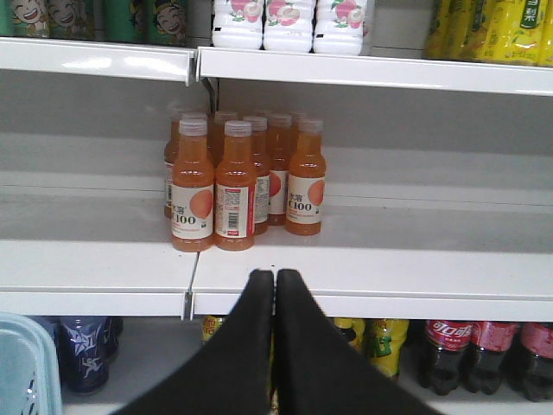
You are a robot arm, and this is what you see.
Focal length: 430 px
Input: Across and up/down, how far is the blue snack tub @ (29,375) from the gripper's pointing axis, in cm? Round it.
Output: left: 20 / down: 19
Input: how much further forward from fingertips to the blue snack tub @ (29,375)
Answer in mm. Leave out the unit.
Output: 172
